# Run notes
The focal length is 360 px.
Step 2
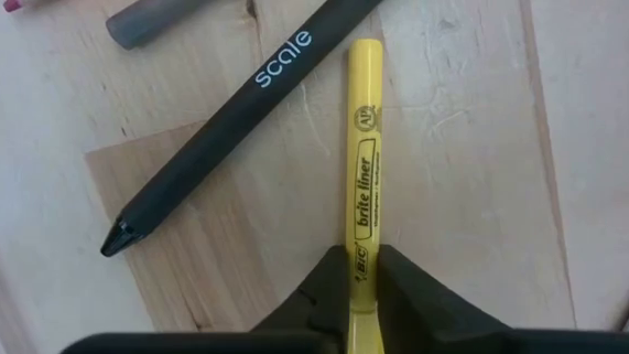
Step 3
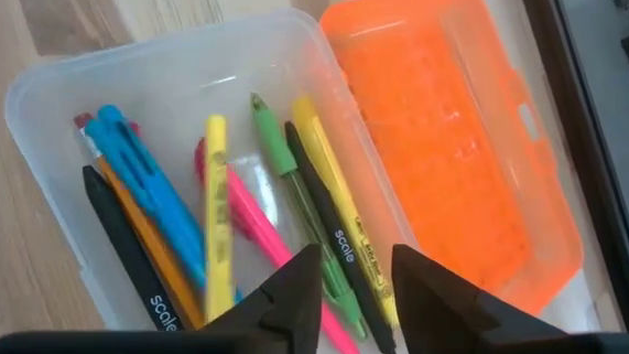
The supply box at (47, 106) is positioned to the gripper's left.
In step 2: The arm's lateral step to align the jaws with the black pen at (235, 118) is 3.1 cm left.
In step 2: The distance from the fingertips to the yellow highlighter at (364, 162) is 3.3 cm.
